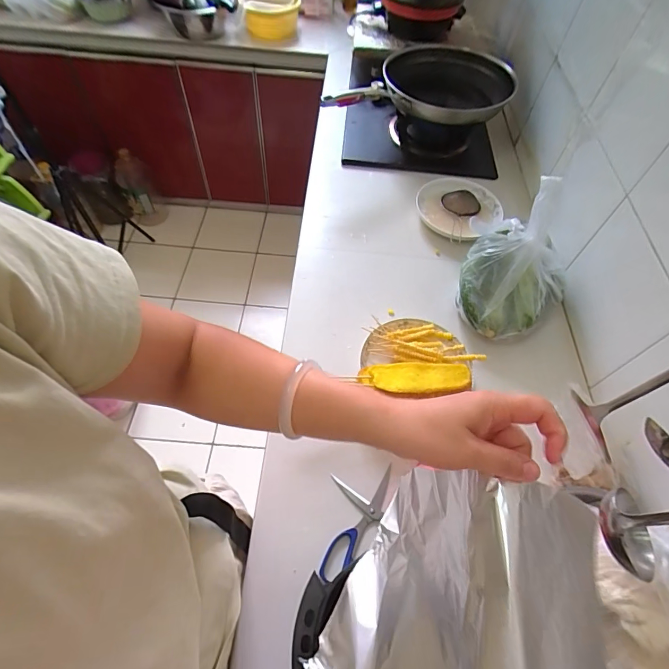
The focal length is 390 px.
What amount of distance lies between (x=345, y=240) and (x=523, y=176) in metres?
0.59

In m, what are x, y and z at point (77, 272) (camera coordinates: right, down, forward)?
(-0.158, -0.038, 0.241)

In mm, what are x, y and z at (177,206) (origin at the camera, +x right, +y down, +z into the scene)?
(-814, -663, 2033)

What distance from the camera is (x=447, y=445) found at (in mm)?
275

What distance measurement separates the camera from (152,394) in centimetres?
33.1

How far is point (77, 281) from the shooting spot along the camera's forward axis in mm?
238

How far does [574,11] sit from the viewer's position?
0.91 metres

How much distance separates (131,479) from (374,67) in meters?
1.45

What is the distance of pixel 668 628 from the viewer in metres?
0.40

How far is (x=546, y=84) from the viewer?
3.269ft

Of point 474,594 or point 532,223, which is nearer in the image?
point 474,594

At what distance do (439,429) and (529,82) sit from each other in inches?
48.01

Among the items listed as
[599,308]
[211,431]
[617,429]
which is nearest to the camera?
[617,429]

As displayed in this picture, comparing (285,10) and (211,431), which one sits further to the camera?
(285,10)

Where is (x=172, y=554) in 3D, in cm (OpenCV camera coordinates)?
(-12.1, 16.4, 29.2)

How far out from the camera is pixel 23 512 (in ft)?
0.58

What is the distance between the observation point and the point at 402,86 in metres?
1.14

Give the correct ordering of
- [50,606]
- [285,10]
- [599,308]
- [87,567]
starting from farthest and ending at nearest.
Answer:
1. [285,10]
2. [599,308]
3. [87,567]
4. [50,606]

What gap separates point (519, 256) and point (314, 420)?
0.52 meters

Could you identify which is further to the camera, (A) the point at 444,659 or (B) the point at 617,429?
(B) the point at 617,429

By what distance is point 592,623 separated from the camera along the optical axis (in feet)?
0.89

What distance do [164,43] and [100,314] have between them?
1910mm

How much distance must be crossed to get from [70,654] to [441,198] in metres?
0.98
